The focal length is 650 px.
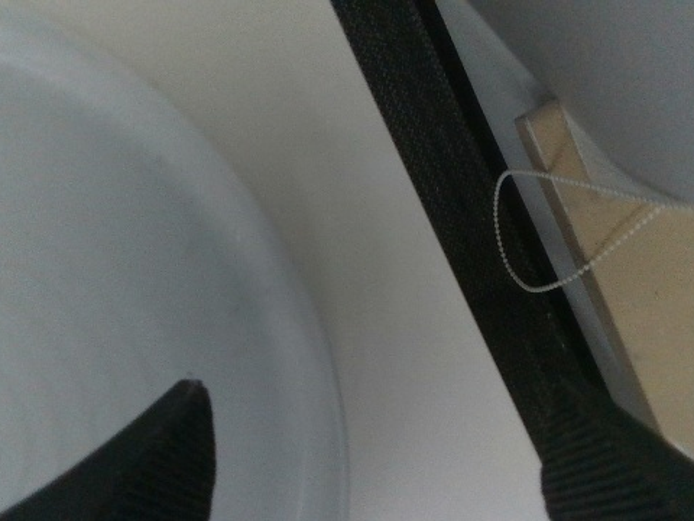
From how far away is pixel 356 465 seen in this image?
169mm

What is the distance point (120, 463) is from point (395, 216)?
0.303ft

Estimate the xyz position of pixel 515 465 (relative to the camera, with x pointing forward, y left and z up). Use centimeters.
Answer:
(16.8, -4.3, -5.2)

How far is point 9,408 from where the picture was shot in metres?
0.166

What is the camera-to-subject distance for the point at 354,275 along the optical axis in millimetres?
162

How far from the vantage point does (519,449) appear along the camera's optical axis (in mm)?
168

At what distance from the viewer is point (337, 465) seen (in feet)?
0.552

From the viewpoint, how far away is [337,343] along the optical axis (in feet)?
0.538

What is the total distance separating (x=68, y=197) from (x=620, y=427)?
0.131 metres

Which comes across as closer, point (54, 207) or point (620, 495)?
point (620, 495)

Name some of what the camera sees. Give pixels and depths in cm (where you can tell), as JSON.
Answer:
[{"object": "grey bowl", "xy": [54, 290], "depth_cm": 16.2}, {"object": "thin white cord", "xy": [560, 240]}]

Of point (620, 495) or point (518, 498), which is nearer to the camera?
point (620, 495)

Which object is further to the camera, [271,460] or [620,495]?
[271,460]

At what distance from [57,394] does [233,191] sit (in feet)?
0.224

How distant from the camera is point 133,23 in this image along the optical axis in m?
0.154

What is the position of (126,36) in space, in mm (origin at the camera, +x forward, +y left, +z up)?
(155, 52, 53)

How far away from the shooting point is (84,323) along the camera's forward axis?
0.163 metres

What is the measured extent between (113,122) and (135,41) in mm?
20
